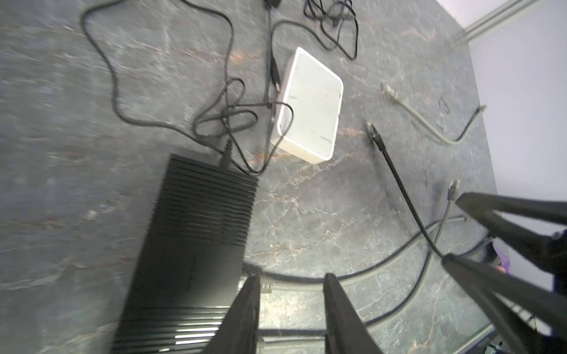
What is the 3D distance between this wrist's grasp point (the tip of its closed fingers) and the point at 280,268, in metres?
0.101

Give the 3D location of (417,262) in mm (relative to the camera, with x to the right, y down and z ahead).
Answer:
(193, 123, 296)

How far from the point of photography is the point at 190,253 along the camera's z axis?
5.23 inches

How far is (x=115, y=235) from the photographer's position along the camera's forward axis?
13.6 centimetres

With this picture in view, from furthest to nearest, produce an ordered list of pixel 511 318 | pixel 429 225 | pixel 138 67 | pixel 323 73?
pixel 429 225 > pixel 323 73 > pixel 138 67 > pixel 511 318

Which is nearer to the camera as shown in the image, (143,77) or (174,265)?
(174,265)

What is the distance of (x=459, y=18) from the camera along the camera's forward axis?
0.594 meters

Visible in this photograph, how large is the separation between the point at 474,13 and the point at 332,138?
0.741 meters

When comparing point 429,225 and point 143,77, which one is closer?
point 143,77

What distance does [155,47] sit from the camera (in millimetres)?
167

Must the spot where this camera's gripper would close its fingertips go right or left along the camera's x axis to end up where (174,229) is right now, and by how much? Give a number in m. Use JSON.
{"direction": "left", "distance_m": 0.073}

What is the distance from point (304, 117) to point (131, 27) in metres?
0.160

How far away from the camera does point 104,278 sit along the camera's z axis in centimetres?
13.0

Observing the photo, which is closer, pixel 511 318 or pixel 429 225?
pixel 511 318

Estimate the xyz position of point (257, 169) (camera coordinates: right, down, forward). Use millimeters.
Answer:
(-28, -4, 194)

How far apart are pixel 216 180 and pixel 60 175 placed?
3.75 inches

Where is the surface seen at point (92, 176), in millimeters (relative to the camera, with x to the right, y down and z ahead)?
(-132, 2, 135)

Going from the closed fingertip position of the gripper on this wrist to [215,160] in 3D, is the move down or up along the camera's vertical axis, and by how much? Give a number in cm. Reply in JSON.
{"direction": "up", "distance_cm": 6.2}

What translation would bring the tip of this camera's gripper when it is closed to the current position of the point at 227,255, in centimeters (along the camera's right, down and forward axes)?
(-4.2, 0.4, 5.0)

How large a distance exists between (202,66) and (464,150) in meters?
0.547

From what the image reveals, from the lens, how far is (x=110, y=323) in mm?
128

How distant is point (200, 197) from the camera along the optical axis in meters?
0.141

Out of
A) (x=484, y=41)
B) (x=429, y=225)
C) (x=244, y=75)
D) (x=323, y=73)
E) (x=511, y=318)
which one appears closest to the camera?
(x=511, y=318)

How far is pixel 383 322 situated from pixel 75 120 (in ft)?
1.130

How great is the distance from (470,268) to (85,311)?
0.750 ft

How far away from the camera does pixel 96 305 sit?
0.126m

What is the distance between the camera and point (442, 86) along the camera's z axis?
1.466ft
